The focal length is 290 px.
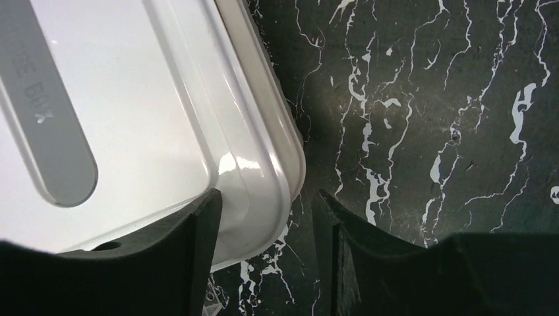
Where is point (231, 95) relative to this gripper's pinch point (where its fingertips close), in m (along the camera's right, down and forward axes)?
(-0.017, -0.052, 0.000)

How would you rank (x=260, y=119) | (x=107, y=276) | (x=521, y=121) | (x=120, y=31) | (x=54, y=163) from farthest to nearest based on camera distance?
(x=521, y=121), (x=54, y=163), (x=120, y=31), (x=260, y=119), (x=107, y=276)

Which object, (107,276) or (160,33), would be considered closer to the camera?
(107,276)

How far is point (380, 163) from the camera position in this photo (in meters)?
0.287

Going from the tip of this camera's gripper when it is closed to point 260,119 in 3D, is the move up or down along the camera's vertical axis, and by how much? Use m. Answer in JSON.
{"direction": "up", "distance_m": 0.039}

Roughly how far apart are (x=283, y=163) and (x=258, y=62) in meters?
0.055

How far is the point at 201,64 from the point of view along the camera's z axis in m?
0.152

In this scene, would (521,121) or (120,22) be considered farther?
(521,121)

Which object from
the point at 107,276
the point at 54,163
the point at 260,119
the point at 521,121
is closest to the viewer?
the point at 107,276

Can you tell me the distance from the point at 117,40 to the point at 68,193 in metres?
0.107

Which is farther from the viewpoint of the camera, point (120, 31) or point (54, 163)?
point (54, 163)

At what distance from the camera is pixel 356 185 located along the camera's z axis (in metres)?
0.296

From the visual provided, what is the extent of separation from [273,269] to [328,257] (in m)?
0.258

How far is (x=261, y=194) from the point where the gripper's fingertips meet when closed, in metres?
0.005

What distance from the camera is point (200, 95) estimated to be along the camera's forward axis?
15.6cm

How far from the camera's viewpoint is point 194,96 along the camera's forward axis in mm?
159

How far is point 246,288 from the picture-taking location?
13.70 inches

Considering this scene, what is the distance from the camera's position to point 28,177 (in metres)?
0.195

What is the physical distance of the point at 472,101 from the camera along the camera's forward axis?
0.845 feet

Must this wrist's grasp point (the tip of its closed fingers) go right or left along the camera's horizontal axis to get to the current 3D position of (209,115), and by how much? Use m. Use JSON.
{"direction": "left", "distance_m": 0.031}

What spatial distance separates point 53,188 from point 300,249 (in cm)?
23.4

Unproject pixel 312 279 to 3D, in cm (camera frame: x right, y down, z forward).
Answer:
(3.6, 13.5, 32.3)

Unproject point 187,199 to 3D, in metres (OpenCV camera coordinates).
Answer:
(-0.054, 0.023, 0.167)

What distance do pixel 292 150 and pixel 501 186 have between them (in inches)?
8.94

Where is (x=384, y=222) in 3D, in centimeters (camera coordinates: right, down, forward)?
(10.8, 6.3, 29.3)

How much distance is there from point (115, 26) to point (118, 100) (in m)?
0.044

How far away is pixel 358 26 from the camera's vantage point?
0.903 feet
